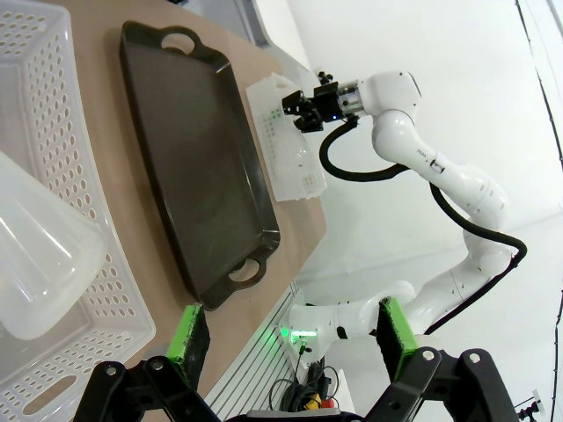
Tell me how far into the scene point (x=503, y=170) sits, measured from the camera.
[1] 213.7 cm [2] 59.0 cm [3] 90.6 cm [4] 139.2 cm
[4] 139.2 cm
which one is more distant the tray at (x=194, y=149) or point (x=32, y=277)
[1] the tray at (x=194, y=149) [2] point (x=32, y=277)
[1] the tray at (x=194, y=149)
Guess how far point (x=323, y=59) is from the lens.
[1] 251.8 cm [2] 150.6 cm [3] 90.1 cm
[2] 150.6 cm
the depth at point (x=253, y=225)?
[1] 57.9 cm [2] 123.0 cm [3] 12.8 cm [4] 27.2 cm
[1] 57.9 cm
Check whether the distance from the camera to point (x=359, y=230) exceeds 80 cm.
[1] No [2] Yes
[2] Yes
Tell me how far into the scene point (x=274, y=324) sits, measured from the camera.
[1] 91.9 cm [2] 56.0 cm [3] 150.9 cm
[1] 91.9 cm
